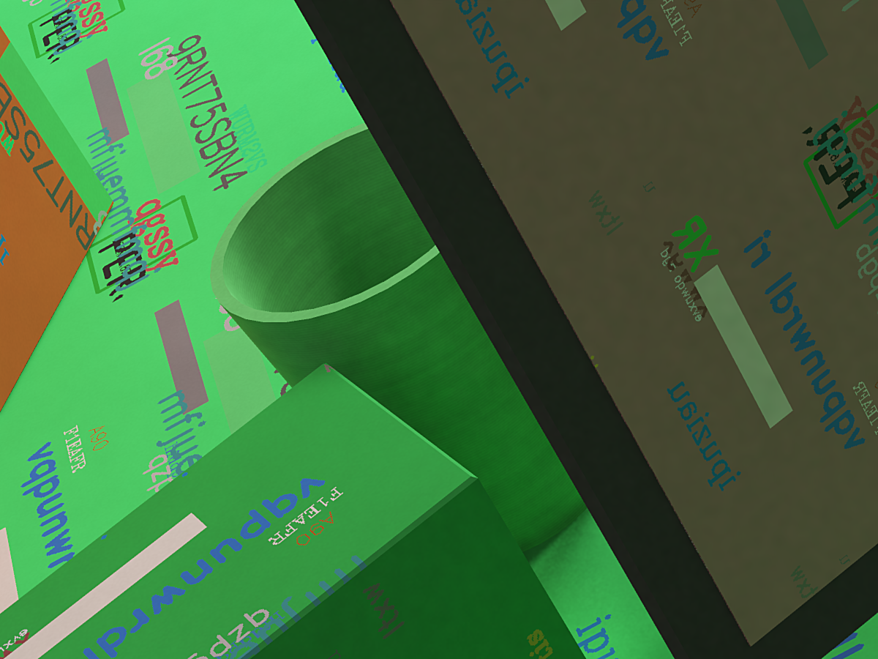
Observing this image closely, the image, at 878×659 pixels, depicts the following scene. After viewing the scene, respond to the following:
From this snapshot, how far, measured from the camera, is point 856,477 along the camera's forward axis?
18.90 inches

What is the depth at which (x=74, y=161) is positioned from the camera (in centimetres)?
88.7

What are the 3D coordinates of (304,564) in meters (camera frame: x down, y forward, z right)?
(0.043, 0.599, -0.025)

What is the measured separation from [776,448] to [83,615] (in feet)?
0.630

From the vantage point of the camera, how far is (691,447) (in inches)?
18.26

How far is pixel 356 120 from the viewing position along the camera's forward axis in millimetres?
876

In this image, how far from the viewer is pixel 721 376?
1.516 ft

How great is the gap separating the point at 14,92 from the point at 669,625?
43.4 centimetres

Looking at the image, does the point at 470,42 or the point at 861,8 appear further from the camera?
the point at 861,8

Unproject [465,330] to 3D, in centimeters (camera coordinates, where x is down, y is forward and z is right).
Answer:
(0.0, 66.0, 0.5)

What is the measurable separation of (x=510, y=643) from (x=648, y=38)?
202 mm

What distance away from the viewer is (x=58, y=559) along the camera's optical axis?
0.777m

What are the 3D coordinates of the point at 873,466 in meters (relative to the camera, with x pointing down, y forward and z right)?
(0.020, 0.481, 0.065)

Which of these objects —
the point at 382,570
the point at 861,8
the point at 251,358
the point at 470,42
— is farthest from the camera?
the point at 251,358

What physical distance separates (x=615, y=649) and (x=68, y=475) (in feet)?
0.640

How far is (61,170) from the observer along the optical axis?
88.1 centimetres

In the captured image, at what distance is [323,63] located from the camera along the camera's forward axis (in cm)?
90.9

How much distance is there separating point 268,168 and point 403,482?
284mm

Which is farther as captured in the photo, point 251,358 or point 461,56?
point 251,358

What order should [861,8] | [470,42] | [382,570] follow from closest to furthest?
[470,42] → [861,8] → [382,570]

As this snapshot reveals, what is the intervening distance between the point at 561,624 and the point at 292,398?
0.073 meters

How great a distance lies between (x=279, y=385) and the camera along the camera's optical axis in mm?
792

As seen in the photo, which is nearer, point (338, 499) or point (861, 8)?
point (861, 8)
